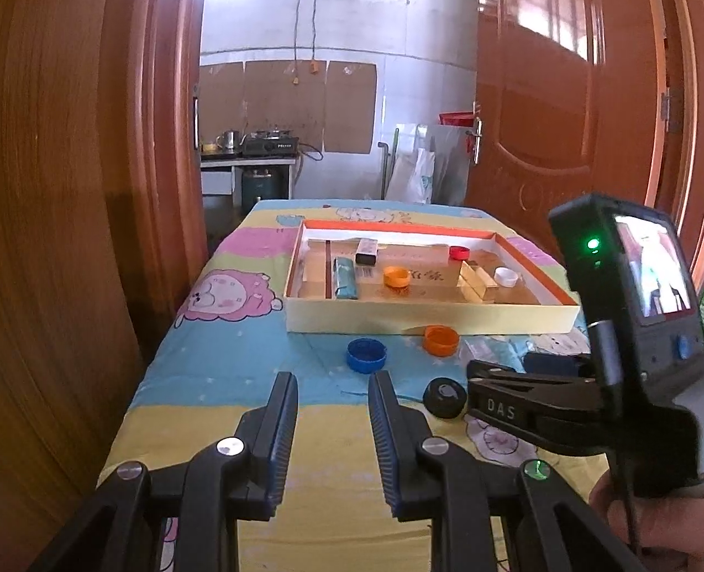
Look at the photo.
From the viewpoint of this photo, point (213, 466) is 0.068m away.
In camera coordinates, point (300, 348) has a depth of 0.267m.
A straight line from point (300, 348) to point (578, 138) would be 0.851m long.
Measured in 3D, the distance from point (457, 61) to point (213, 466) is 2.695m.
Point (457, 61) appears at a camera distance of 2.001m.
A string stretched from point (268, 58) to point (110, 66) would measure 2.169m.
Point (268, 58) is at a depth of 1.869m.
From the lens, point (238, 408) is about 0.202m away.
